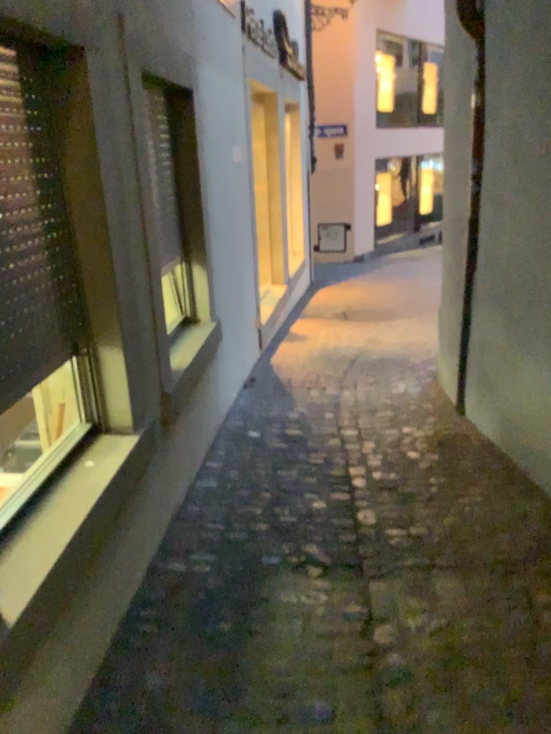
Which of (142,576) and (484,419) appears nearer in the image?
(142,576)

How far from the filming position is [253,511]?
9.04 feet

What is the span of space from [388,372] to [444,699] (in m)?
3.32

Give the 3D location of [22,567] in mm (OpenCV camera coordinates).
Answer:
(-560, 443, 1430)

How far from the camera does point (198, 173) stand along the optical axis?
10.8 ft

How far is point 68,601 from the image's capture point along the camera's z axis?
154cm

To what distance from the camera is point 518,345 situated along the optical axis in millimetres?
2962

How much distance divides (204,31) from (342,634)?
3.00 metres

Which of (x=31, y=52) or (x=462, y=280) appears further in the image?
(x=462, y=280)

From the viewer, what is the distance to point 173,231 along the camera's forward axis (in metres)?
2.80

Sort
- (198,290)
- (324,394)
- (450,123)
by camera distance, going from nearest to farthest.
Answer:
(198,290) < (450,123) < (324,394)

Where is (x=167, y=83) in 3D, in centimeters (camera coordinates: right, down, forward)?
(-45, -118, 270)

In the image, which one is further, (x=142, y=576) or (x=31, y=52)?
(x=142, y=576)

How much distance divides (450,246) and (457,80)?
35.6 inches

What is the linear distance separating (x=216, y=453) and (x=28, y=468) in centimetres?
166

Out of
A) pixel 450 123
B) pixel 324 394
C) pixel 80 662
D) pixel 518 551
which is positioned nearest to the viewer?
pixel 80 662

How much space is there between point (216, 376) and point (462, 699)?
90.2 inches

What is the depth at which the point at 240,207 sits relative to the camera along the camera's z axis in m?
4.44

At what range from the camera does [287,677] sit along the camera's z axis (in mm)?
1799

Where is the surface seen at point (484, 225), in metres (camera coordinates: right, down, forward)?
(1.08, -0.73, 3.33)

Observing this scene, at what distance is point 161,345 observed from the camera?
8.23ft

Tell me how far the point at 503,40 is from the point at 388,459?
202 centimetres

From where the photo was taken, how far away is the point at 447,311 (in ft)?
12.7
